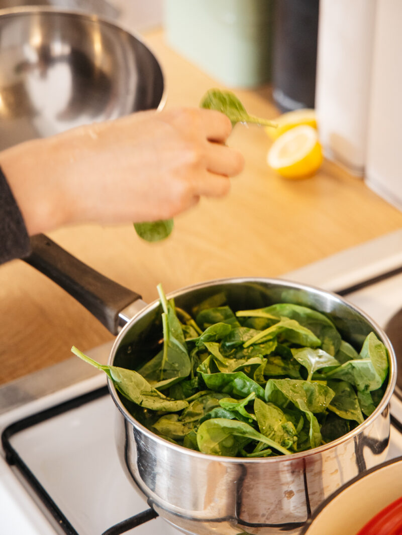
(1) Estimate the halved lemon at pixel (296, 153)'s real width, not how big it looks in the image. Reply in plain English.
Solution: Looks like 2.1 inches.
(2) Let me know whether the black pan handle exceeds 2 inches in width.
Solution: no
(3) Could you estimate how far the saucepan rim is from the camera? Reply in plain English.
Solution: 20.8 inches.
(4) Of the two, the halved lemon at pixel (296, 153) and the falling spinach leaf at pixel (231, 107), which one is farther back? Reply in plain English.
Solution: The halved lemon lies farther out.
(5) Along whichever side is longest, how long is the saucepan rim? Reply in plain English.
Solution: 6.7 inches or so.
(6) Which one's nearer, the spinach leaf at pixel (135, 386) or the black pan handle? Reply in plain English.
Solution: The spinach leaf is the nearer one.
